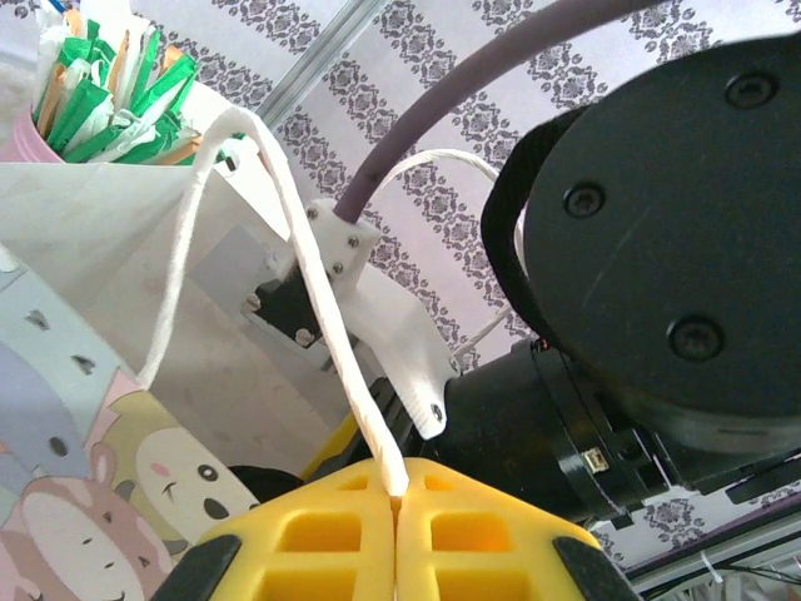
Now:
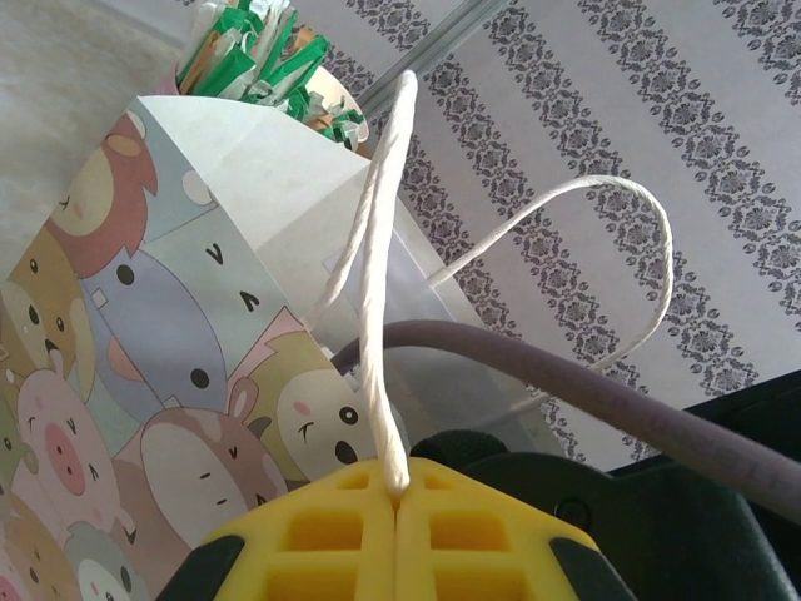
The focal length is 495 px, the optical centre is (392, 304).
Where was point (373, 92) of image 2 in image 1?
[274, 98]
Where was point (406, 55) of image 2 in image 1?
[301, 58]
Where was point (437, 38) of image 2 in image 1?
[329, 37]
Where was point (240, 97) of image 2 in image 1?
[103, 129]
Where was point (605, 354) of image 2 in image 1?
hidden
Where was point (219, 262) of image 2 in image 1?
[44, 327]
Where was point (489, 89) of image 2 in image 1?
[389, 83]
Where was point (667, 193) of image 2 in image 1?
hidden
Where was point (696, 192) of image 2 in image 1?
hidden
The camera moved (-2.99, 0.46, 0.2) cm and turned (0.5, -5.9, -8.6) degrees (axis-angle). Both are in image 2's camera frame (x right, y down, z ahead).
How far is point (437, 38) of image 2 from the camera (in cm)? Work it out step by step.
In image 1: (329, 37)
Lens distortion: small
With the camera's turn undone = (329, 37) rotated by (-0.5, 5.9, 8.6) degrees = (420, 41)
Parallax in x = 420 - 437 = -17 px
Pixels from centre = 420 - 392 = 28 px
Depth = (focal length · move right - pixels from centre · move ahead) / parallax = (495 · (-2.99) - 28 · 0.2) / (-17) = (-1480.05 - 5.6) / (-17) = -1485.65 / (-17) = 87.4 cm
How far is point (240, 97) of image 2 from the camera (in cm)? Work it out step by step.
In image 1: (103, 129)
Lens distortion: small
With the camera's turn undone = (103, 129) rotated by (-0.5, 5.9, 8.6) degrees = (195, 107)
Parallax in x = 195 - 240 = -45 px
Pixels from centre = 195 - 392 = -197 px
Depth = (focal length · move right - pixels from centre · move ahead) / parallax = (495 · (-2.99) - (-197) · 0.2) / (-45) = (-1480.05 - (-39.4)) / (-45) = -1440.65 / (-45) = 32.0 cm
